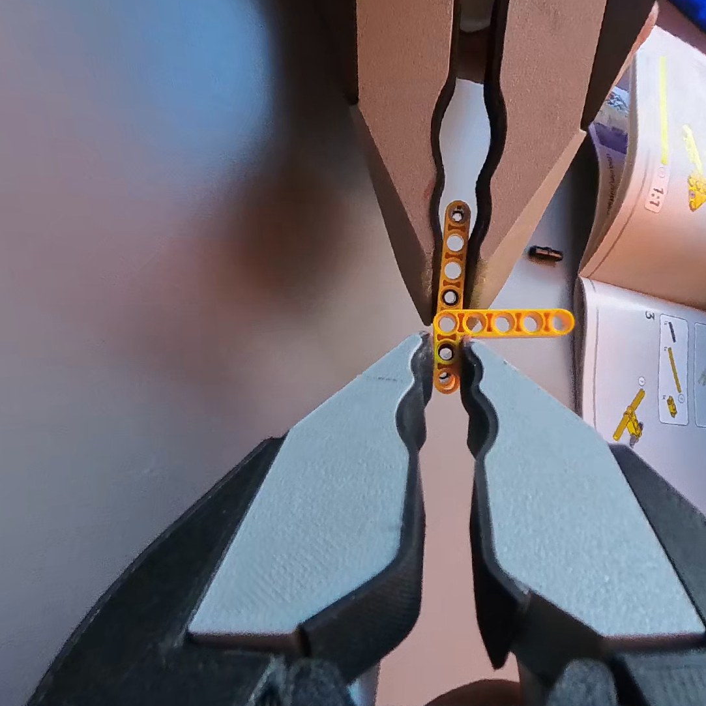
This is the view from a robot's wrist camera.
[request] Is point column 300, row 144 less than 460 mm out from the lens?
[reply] yes
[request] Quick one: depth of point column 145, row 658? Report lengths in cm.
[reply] Point column 145, row 658 appears at a camera distance of 6.4 cm.
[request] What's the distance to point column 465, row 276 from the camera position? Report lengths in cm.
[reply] The camera sees point column 465, row 276 at a depth of 15.4 cm.
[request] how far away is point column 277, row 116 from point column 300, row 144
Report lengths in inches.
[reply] The straight-line distance between point column 300, row 144 and point column 277, row 116 is 0.5 in.
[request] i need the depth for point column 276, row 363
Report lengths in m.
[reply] The z-distance from the camera to point column 276, row 363 is 0.184 m.
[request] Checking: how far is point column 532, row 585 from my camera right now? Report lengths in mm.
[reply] In this image, the depth of point column 532, row 585 is roughly 64 mm.
